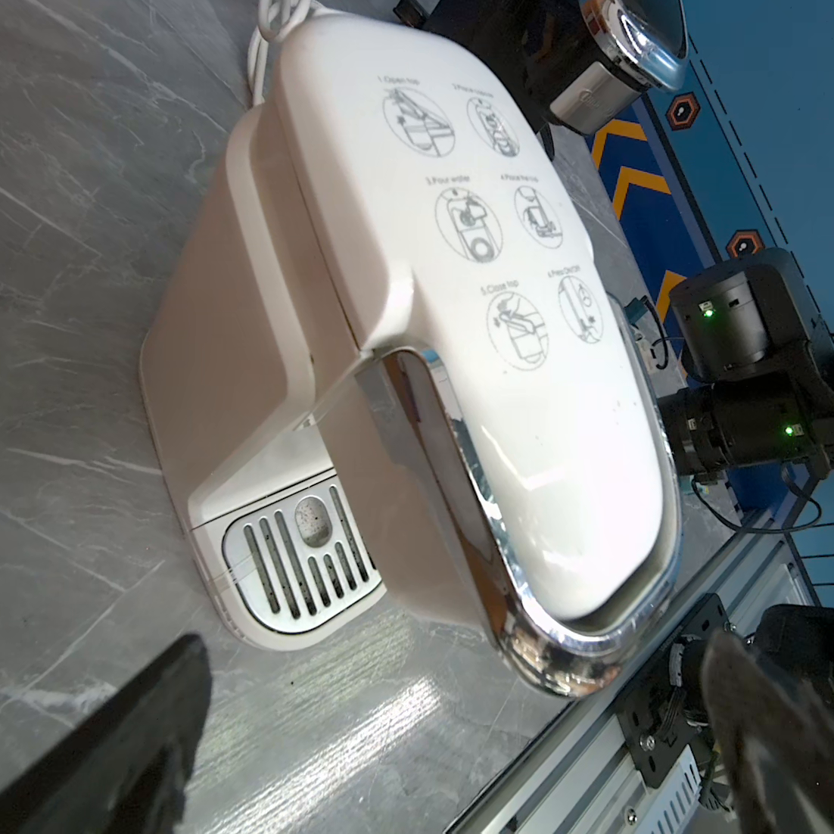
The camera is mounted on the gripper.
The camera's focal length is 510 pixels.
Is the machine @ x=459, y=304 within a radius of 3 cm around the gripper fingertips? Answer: nope
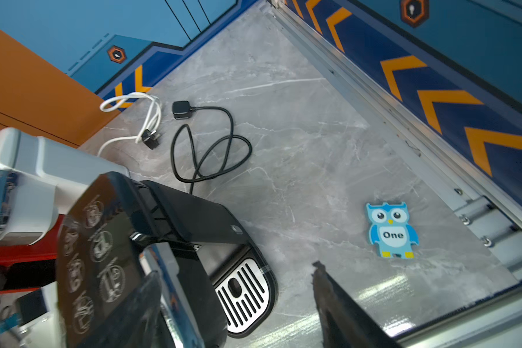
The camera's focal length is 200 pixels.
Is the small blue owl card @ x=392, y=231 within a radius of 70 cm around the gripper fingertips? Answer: yep
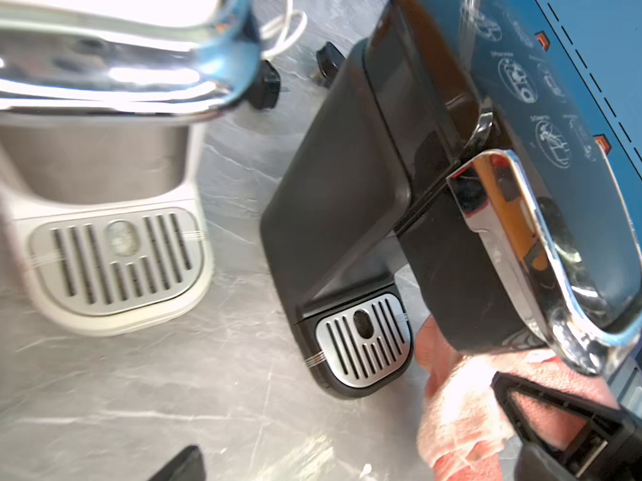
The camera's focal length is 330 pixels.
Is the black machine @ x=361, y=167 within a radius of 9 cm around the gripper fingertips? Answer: nope
